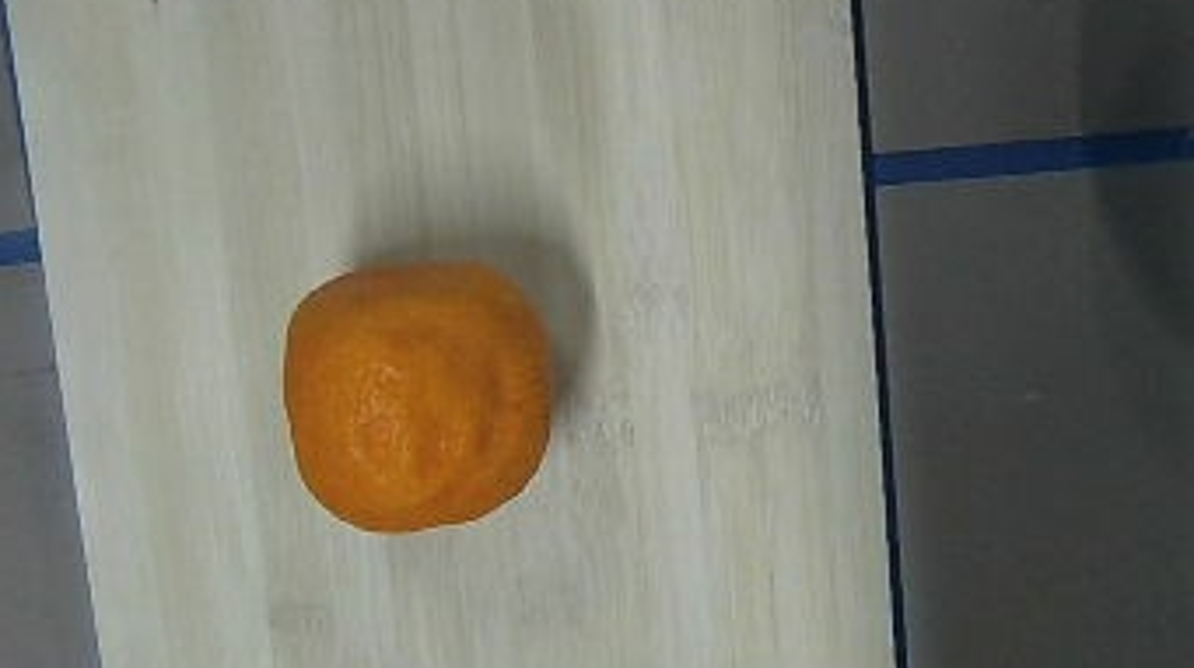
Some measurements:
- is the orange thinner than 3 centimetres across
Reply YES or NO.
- NO.
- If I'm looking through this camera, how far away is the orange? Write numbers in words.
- Forty-two centimetres.
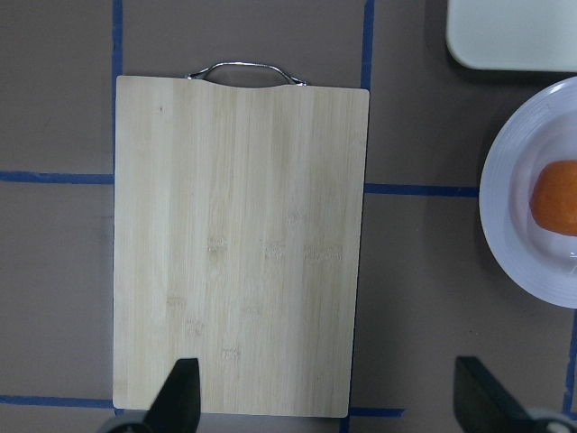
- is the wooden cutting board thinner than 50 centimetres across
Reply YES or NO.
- YES.
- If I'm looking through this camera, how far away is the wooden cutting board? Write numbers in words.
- Forty-one centimetres.
